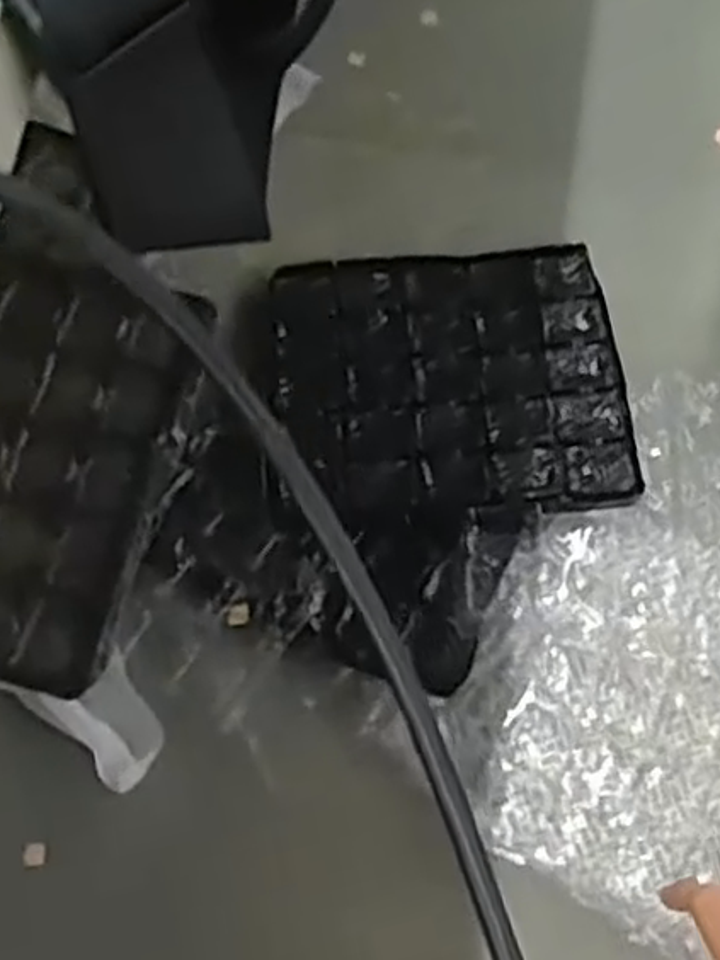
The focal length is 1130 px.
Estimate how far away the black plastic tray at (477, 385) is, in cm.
92.5
